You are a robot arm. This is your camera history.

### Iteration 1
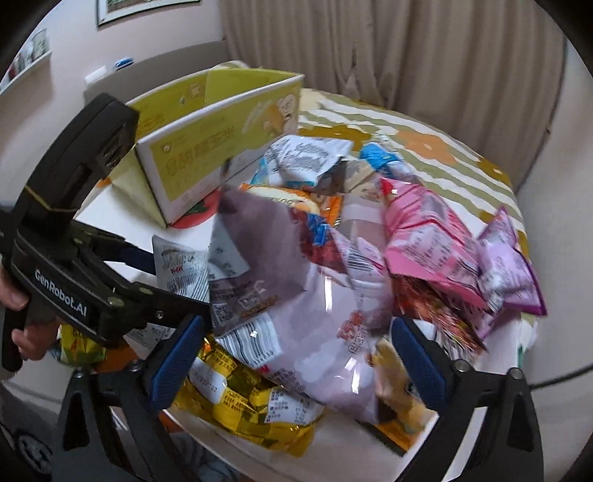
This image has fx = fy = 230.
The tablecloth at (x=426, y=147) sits 793 millimeters from the camera.
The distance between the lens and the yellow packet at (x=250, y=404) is 99 millimeters.
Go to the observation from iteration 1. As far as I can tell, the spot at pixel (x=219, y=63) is 1179 millimeters from the camera.

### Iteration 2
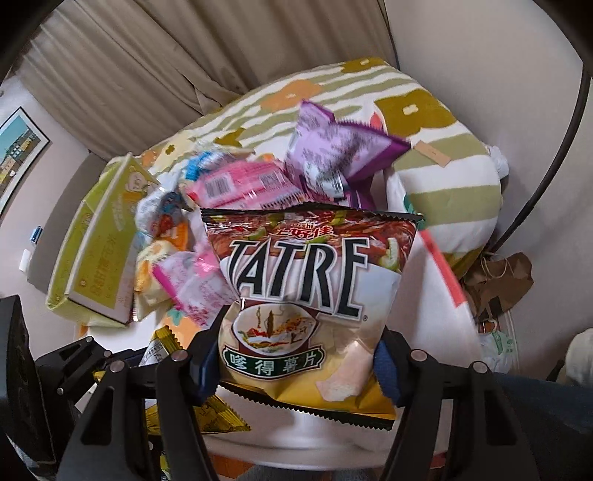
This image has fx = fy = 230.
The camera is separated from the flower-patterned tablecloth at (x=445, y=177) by 383 millimeters.
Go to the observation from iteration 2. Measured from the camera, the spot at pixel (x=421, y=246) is 122 millimeters away.
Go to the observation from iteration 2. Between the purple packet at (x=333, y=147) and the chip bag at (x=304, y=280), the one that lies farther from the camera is the purple packet.

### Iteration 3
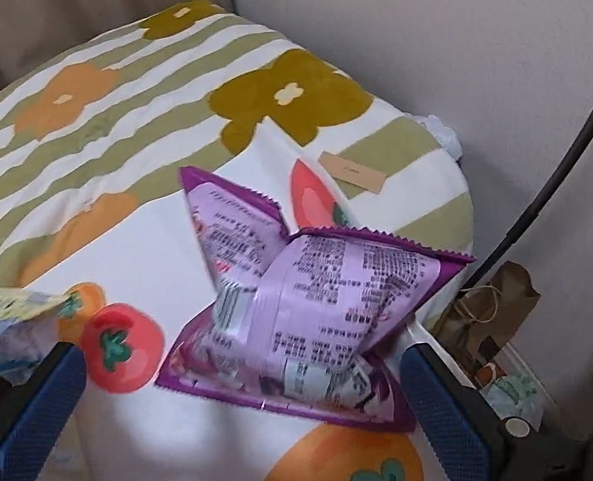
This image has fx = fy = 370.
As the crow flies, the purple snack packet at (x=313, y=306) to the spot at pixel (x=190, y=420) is 113 millimeters.
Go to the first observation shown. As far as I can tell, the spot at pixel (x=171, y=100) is 357 millimeters from the camera.
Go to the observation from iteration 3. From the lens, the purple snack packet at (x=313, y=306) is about 130 millimeters away.
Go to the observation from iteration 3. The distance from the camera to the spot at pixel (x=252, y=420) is 183 millimeters.
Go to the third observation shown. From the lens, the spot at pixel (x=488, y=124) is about 583 millimeters away.
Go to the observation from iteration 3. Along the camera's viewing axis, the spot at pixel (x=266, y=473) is 166 millimeters out.
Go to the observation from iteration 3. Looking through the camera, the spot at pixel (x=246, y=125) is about 577 millimeters away.
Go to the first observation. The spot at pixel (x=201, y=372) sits 105 millimeters from the camera.
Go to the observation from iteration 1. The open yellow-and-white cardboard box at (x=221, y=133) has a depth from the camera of 245 millimeters.
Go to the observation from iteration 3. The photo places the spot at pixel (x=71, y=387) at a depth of 87 millimeters.
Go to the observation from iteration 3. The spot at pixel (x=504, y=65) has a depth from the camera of 484 millimeters.
